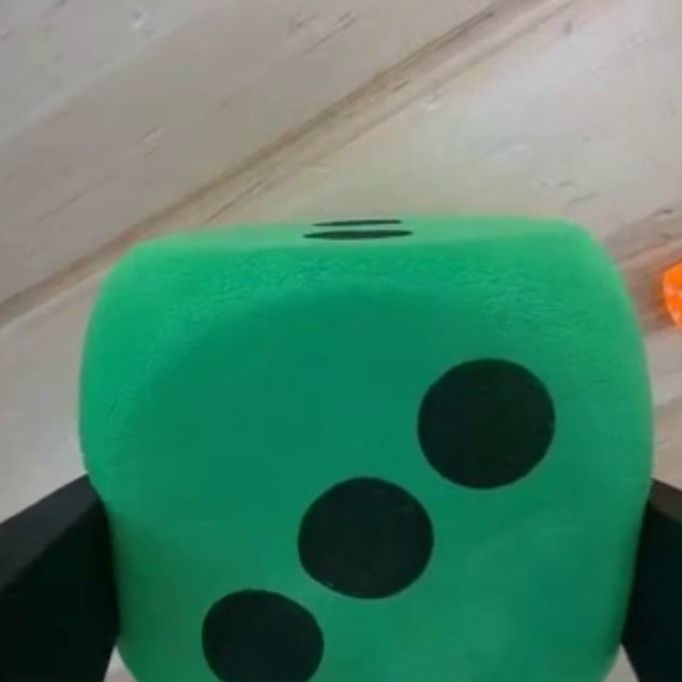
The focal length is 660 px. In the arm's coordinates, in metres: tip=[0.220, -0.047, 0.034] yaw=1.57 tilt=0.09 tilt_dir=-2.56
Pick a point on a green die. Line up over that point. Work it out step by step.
Green die: at (365, 475)
Where the gripper would land: (366, 483)
Error right in the picture ≈ -0.002 m
Error up in the picture ≈ 0.012 m
Picture right, in the arm's axes = (cos(yaw), sin(yaw)) = (cos(1.57), sin(1.57)) = (0.001, 1.000)
Picture up, in the arm's axes = (-sin(yaw), cos(yaw)) = (-1.000, 0.001)
Move = error right × picture right + error up × picture up = -0.002 × (0.001, 1.000) + 0.012 × (-1.000, 0.001) = (-0.012, -0.002) m
New position = tip + move = (0.220, -0.047) + (-0.012, -0.002) = (0.208, -0.049) m
Length of the move = √((-0.012)² + (-0.002)²) = 0.012 m
Lined up before moving (within 0.02 m)? 0.012 < 0.02, so yes
